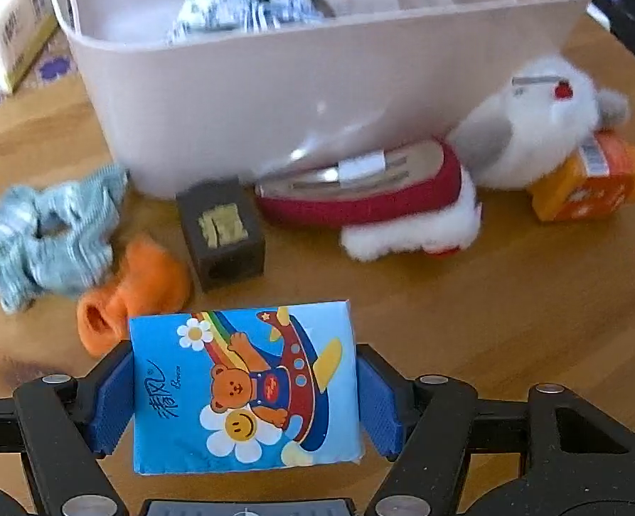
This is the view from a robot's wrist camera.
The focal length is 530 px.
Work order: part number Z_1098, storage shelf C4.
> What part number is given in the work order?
Z_1098
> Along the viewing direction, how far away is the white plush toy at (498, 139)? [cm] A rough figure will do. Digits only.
26
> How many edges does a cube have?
Twelve edges
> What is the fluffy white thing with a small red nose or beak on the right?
It is a plush toy.
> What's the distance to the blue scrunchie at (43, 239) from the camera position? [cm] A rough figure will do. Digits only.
24
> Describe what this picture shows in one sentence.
A robot gripper holds a blue packet with a cartoon bear on it above a wooden surface, with a pale plastic bin, a white plush toy, a dark cube-shaped box and some fabric items behind it.
